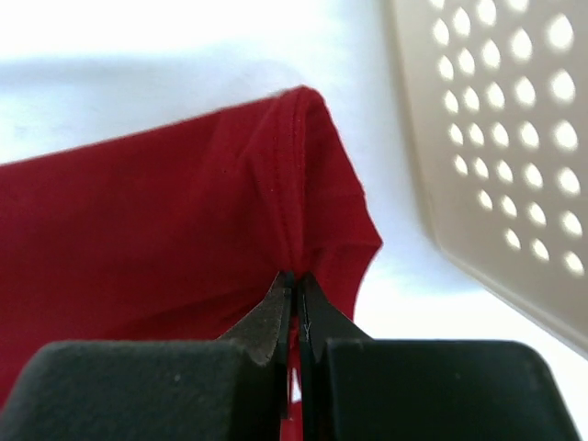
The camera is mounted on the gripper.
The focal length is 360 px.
lateral move to align with the red cloth seen at 153,234: 5.3 centimetres to the left
gripper advance to level with the red cloth seen at 153,234: 0.7 centimetres
